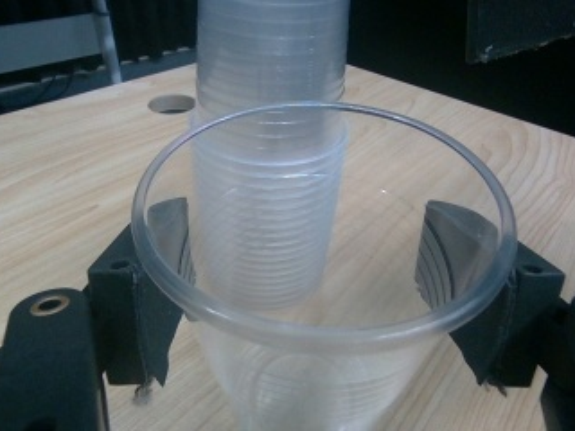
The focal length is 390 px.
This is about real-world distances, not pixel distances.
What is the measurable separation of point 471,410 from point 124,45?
2.37m

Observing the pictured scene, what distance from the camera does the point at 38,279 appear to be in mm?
209

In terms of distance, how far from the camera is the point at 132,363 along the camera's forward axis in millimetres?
76

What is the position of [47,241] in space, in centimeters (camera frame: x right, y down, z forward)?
(-14.8, 1.6, 23.2)

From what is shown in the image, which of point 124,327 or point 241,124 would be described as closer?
point 124,327

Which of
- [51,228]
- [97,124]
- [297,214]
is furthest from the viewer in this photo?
[97,124]

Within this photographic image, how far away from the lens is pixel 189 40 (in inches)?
92.81

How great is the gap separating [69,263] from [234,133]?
5.95 inches

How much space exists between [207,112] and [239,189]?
0.105 feet

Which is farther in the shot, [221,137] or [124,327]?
[221,137]

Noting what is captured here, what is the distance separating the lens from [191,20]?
230.1cm

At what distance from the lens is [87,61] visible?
1.88 metres

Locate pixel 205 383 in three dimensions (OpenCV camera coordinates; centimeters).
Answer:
(-3.7, 7.5, 17.2)

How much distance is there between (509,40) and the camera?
0.408 ft

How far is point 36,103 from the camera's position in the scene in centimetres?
169.6

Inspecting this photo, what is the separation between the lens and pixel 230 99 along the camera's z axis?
0.14 meters

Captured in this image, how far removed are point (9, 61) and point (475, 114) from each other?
5.209 ft
